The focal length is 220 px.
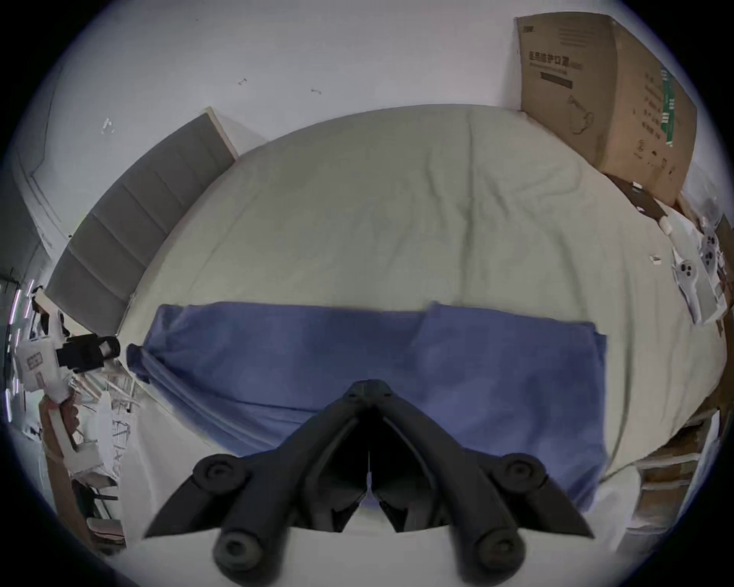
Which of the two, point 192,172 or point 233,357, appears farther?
point 192,172

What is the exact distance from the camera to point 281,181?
460mm

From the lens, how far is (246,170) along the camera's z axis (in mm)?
651

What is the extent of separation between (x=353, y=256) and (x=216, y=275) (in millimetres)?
256

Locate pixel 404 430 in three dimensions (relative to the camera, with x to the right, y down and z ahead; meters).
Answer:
(0.013, 0.046, 0.064)

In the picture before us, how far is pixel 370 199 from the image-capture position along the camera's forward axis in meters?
0.319

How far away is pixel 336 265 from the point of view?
0.849 ft

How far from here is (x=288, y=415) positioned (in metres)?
0.166

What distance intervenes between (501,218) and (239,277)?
387 mm

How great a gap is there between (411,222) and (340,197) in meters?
0.145

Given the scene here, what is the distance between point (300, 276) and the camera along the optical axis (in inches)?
10.40

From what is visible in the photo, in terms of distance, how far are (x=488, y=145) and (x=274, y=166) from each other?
1.961 ft

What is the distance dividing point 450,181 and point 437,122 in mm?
393

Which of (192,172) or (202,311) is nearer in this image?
(202,311)

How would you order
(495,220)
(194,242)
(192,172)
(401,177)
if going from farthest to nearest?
(192,172), (194,242), (401,177), (495,220)

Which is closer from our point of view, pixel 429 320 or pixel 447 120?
pixel 429 320

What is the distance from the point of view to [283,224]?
1.126ft

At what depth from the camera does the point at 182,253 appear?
43.3 centimetres

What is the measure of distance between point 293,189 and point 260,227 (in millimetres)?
118

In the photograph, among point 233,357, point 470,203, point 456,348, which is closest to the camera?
point 456,348

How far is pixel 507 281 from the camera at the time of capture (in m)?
0.194

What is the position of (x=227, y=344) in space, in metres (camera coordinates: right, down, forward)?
(-0.172, 0.062, 0.227)

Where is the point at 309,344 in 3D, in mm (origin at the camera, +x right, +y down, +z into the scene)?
(-56, 50, 206)
